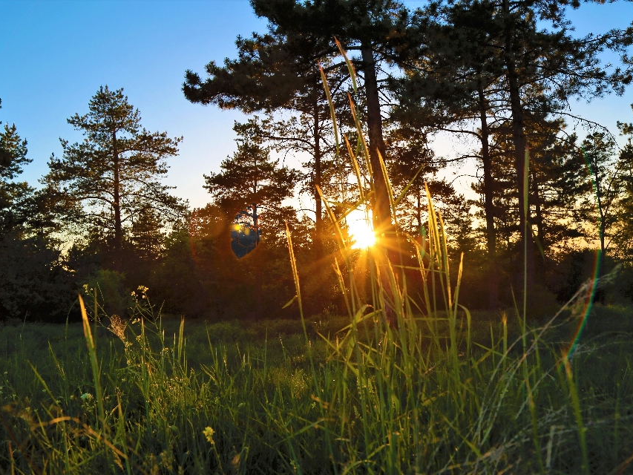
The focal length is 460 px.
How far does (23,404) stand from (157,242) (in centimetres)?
2578

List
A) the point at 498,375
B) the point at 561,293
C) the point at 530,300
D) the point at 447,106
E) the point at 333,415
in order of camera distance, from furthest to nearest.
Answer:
the point at 561,293 → the point at 530,300 → the point at 447,106 → the point at 498,375 → the point at 333,415

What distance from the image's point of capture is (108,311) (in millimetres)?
14194

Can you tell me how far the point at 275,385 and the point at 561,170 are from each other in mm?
24399

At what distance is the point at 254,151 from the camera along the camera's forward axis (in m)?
21.9

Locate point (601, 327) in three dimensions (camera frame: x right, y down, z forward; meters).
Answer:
(6.08, 1.92, 9.98)

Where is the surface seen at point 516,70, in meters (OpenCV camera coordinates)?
(5.36, -4.48, 12.51)

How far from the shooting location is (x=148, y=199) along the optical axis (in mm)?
25224

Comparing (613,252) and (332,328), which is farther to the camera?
(613,252)

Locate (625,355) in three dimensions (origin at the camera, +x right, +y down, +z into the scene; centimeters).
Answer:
(255, 98, 387)

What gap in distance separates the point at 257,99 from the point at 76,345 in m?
6.41

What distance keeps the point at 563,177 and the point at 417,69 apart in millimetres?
21681

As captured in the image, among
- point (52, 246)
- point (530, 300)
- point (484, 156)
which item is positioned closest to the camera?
point (530, 300)

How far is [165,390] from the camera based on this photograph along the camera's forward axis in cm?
213

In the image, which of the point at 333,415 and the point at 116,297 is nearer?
the point at 333,415

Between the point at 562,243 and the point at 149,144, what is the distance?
25.9 m

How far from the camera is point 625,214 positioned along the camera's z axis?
24596mm

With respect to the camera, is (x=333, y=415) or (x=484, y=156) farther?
(x=484, y=156)

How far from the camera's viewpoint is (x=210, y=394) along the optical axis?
223cm

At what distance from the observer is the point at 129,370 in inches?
99.3

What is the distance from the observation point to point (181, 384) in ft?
7.50

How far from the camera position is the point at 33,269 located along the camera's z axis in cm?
1971

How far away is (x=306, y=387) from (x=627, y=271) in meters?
34.7
